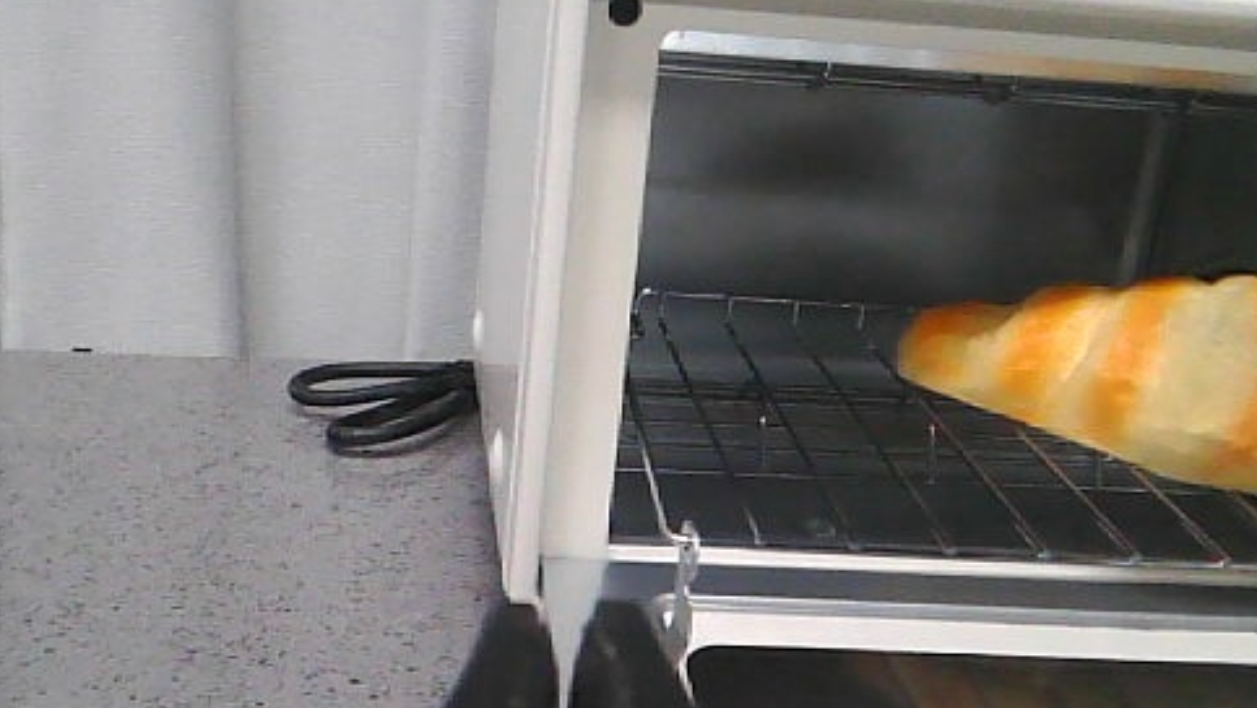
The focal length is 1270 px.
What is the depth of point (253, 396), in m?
0.590
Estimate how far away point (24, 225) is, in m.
0.605
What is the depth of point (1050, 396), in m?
0.363
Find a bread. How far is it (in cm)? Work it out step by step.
Location: (1219, 383)
Opposite edges: (1143, 466), (1170, 280)
Apparent size = √((1170 - 1143)² + (466 - 280)²) = 188 px
True size ≈ 5.3 cm
Distance from the camera = focal length × true size / apparent size = 1270 × 5.3 / 188 = 35.8 cm
